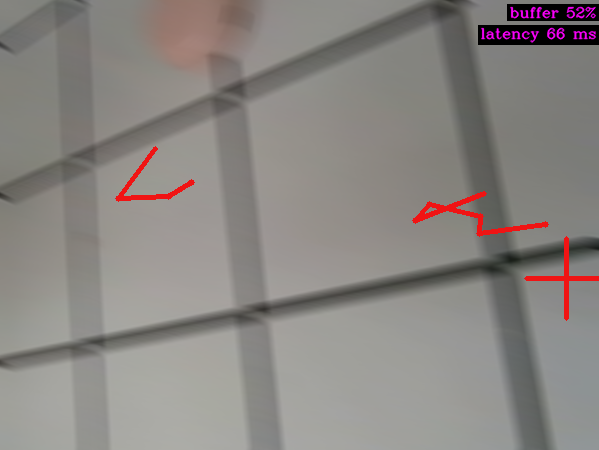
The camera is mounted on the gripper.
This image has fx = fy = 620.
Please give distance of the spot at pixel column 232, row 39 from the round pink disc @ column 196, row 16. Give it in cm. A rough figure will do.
2 centimeters

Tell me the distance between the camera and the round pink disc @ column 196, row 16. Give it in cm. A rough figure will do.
28 centimeters

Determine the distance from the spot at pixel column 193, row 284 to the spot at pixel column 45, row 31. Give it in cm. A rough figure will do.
20 centimeters

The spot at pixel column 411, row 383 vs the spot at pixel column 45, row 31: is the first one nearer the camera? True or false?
true

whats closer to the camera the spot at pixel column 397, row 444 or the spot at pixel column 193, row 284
the spot at pixel column 397, row 444

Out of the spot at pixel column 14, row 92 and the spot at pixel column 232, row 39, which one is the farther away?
the spot at pixel column 14, row 92

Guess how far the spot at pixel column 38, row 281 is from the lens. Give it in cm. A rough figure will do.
33 centimeters

